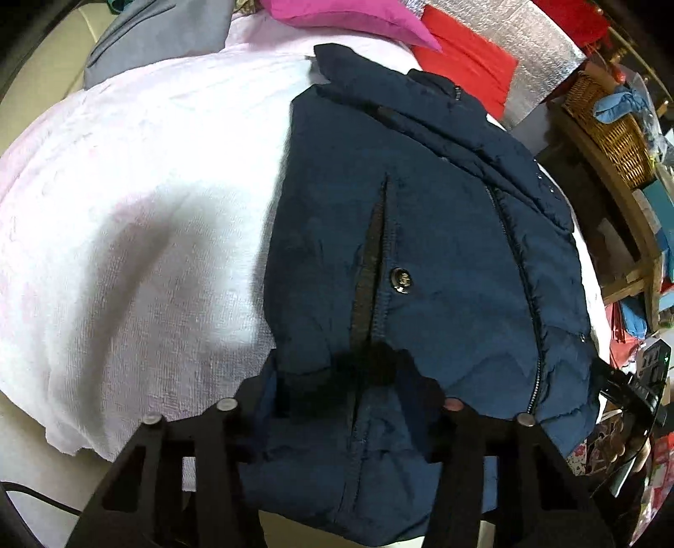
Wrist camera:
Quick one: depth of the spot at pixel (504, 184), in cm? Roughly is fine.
I'd estimate 27 cm.

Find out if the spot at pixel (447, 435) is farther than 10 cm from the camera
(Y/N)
N.

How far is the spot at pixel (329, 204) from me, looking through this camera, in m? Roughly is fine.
Roughly 0.16 m.

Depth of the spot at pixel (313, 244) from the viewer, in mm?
Around 141 mm.

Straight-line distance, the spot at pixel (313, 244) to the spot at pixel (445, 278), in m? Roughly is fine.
roughly 0.10 m

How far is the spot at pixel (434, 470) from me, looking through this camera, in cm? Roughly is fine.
Roughly 12 cm.

